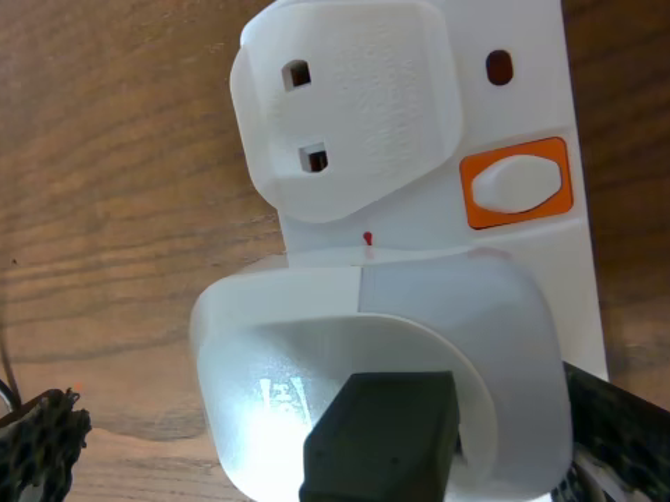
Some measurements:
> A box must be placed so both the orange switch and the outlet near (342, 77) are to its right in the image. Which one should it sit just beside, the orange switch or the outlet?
the outlet
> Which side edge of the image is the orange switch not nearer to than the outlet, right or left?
left
